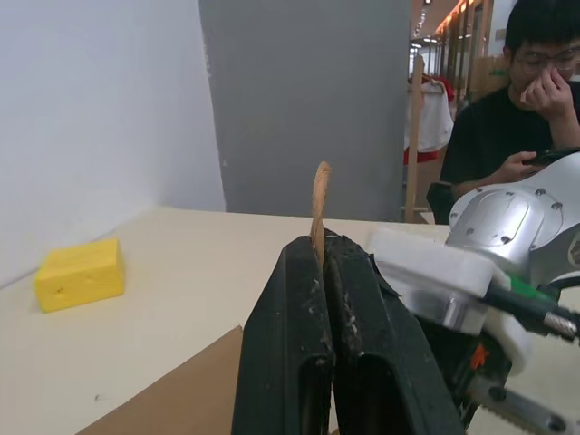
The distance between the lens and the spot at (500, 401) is 14 cm.
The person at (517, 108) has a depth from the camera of 88 cm.
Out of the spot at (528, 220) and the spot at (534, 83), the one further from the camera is the spot at (534, 83).
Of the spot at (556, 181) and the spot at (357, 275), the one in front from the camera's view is the spot at (357, 275).
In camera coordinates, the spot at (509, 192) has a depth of 22 cm.
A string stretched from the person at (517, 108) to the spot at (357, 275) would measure 102 cm.
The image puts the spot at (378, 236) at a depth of 15 cm.
